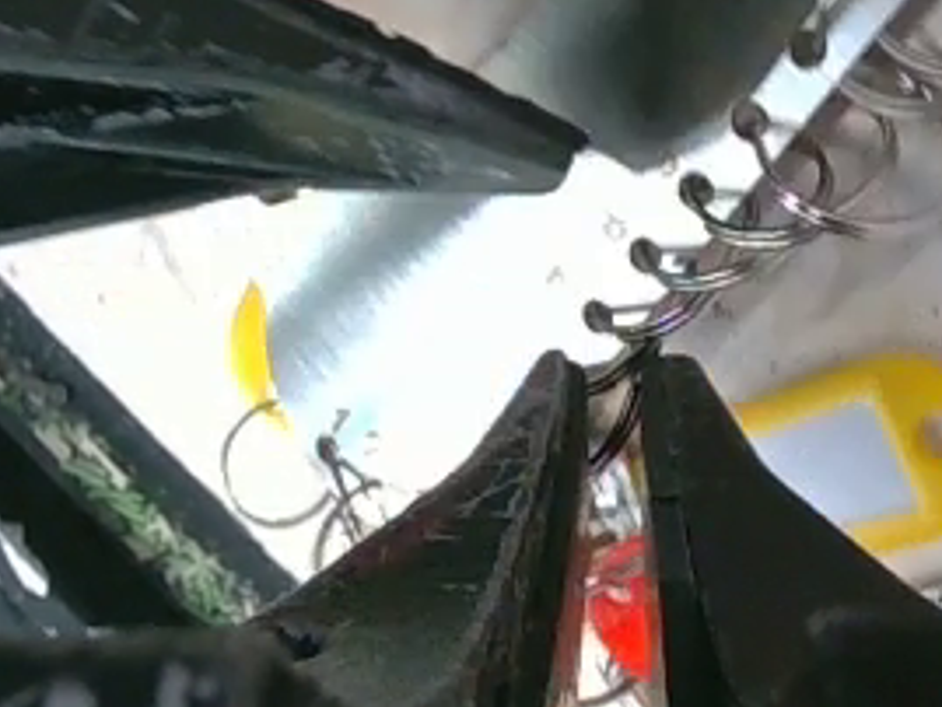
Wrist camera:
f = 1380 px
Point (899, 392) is 0 mm above the tabletop.
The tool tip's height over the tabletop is 18 mm.
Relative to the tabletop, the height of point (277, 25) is 56 mm.
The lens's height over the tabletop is 140 mm.
